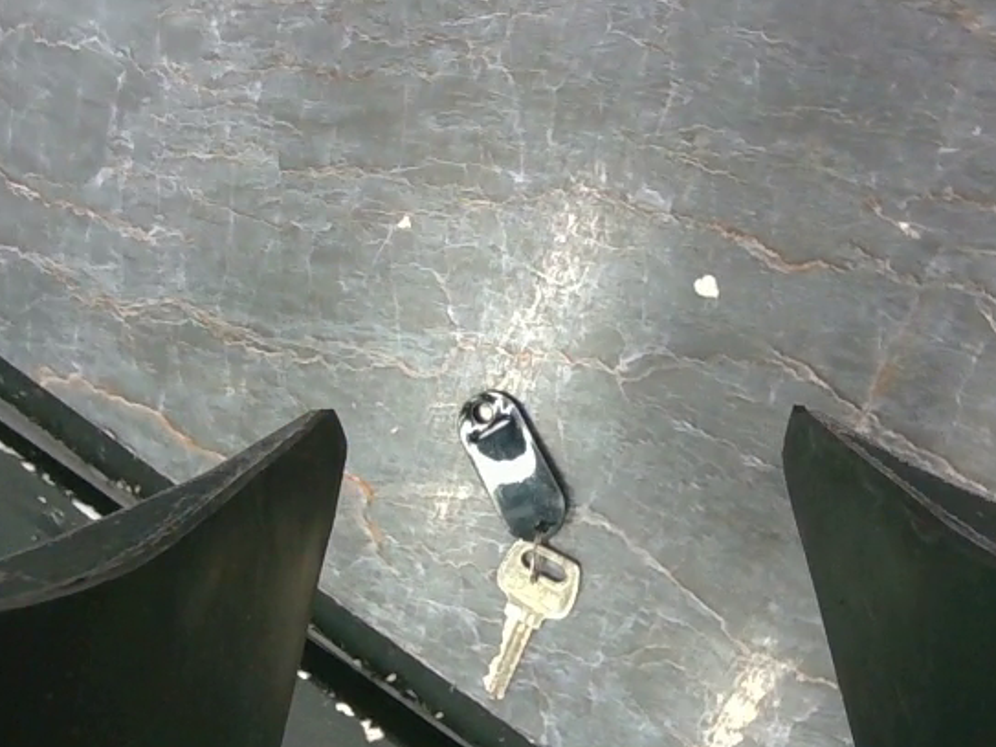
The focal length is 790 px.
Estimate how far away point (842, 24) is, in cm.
21.2
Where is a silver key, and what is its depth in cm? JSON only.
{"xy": [540, 586], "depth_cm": 24.1}
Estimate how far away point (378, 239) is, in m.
0.256
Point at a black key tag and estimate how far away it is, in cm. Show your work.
Pixel: (514, 470)
Edges: (475, 395), (547, 536)
Apparent span = √((547 - 475)² + (536 - 395)²) = 158 px
Real span ≈ 4.8 cm
Depth = focal length × real span / apparent span = 790 × 4.8 / 158 = 24.0 cm
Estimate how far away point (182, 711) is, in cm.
8.7
